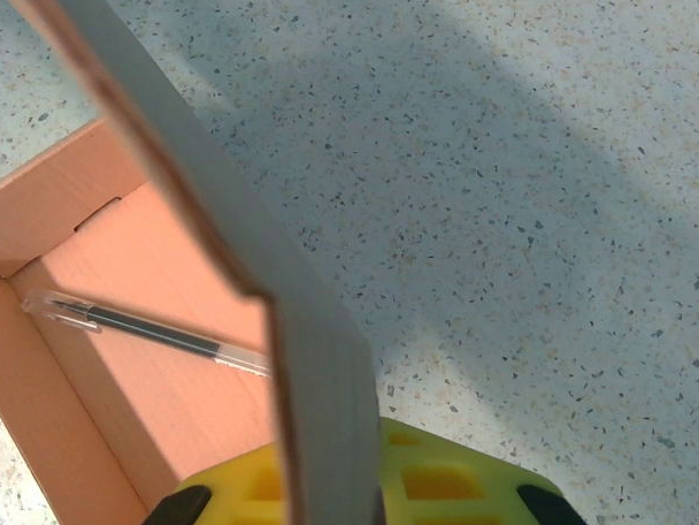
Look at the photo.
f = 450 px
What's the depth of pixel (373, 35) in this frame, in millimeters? I'd estimate 245 mm.
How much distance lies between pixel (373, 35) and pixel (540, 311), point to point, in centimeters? About 16.9 cm apart.
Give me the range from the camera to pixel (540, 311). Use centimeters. Maybe 20.5 cm.
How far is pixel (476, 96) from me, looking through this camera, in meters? I'd say 0.235 m.
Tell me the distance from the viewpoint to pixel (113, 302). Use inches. That's 8.0 in.
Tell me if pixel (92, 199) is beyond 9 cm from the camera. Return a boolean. true
